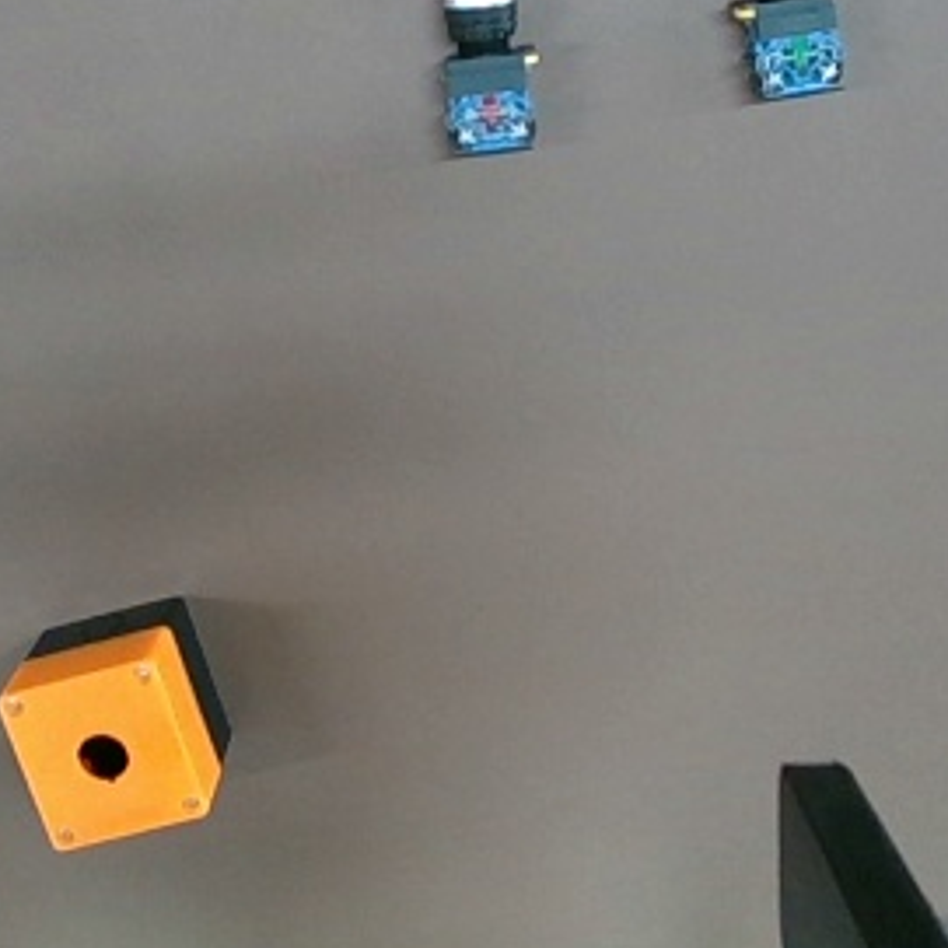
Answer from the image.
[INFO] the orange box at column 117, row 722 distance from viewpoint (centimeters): 57
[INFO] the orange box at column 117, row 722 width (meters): 0.09
